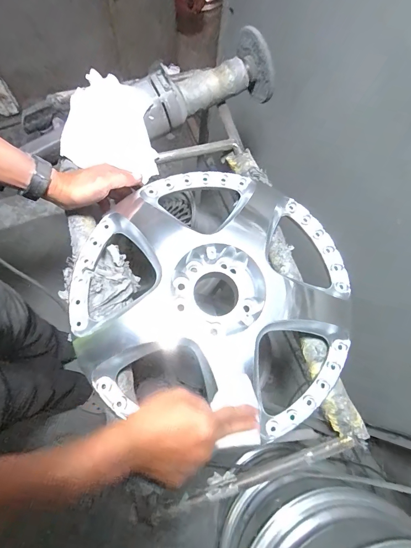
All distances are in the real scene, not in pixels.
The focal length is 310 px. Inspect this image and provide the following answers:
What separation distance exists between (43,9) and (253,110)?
0.95 m

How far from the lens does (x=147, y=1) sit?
117.9cm

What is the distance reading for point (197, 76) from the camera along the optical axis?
0.58 metres

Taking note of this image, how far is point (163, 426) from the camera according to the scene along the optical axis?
320 millimetres

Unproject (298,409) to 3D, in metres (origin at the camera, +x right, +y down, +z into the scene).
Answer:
(0.136, 0.199, 0.450)

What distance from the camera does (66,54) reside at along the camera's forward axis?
123.9 cm

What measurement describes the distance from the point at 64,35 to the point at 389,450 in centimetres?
193.2

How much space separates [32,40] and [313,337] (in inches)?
55.82

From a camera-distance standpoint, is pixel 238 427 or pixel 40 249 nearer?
pixel 238 427

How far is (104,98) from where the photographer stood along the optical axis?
0.52m

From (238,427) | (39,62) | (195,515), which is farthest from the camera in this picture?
(39,62)

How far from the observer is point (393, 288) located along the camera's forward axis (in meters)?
0.75

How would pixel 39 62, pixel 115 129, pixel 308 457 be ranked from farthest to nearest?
pixel 39 62
pixel 115 129
pixel 308 457

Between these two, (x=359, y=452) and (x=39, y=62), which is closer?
(x=359, y=452)

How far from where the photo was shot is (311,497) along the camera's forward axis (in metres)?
0.74

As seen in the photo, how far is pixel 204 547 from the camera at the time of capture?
0.98 metres

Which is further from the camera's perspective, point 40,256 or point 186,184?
point 40,256

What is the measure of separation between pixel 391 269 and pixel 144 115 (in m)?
0.65

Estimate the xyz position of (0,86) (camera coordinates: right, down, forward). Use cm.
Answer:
(-80.0, -73.3, 119.7)

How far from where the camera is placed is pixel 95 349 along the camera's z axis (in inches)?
16.86

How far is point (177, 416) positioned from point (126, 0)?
1509 millimetres

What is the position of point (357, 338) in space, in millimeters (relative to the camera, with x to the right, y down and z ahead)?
(411, 175, 828)

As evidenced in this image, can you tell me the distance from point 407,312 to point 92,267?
0.72 metres
